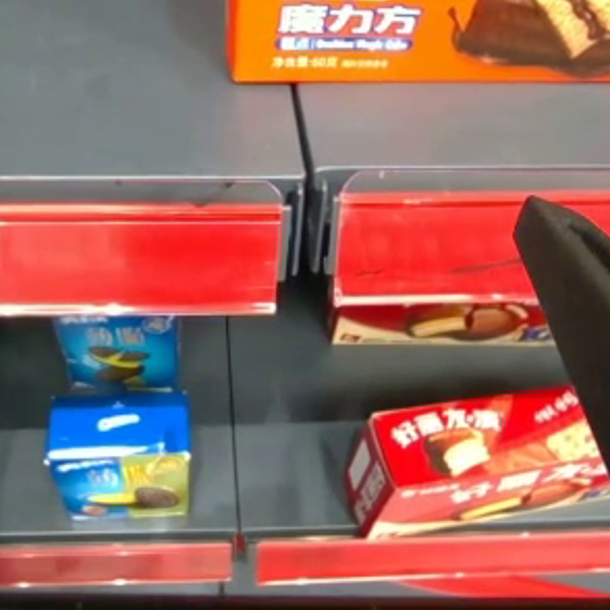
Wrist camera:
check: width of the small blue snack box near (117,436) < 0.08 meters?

No

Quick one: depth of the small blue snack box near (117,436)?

18.2 inches

